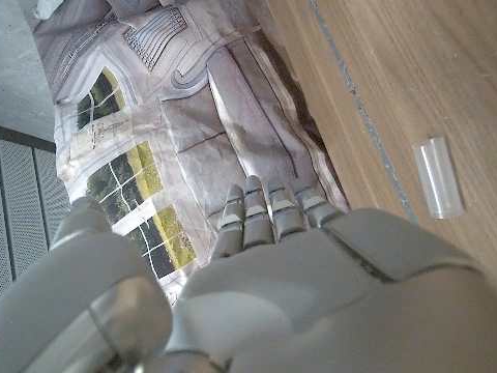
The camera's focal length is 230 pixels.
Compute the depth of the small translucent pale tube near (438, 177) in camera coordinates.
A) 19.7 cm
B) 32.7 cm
A
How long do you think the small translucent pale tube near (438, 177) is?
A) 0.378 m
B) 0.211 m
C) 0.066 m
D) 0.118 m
C
